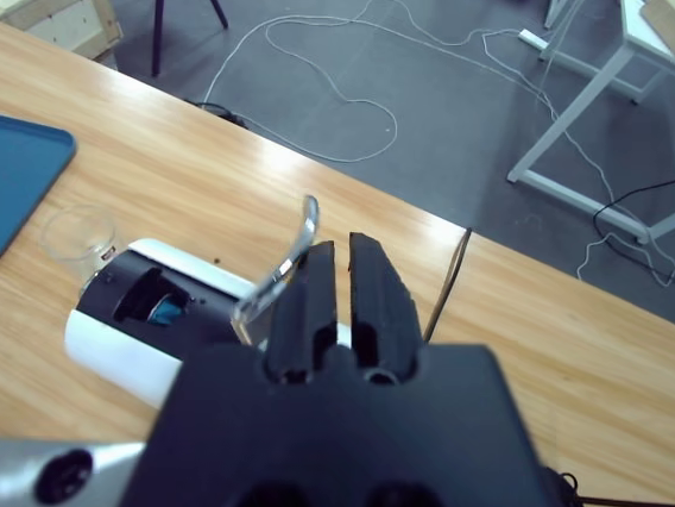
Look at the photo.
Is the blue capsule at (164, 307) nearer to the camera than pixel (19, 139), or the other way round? the blue capsule at (164, 307)
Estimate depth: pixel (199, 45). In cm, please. 187.5 cm
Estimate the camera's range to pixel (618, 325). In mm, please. 543 mm
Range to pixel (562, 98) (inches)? 90.1 in
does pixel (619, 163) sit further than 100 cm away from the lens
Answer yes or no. yes
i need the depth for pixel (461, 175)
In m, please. 1.763 m
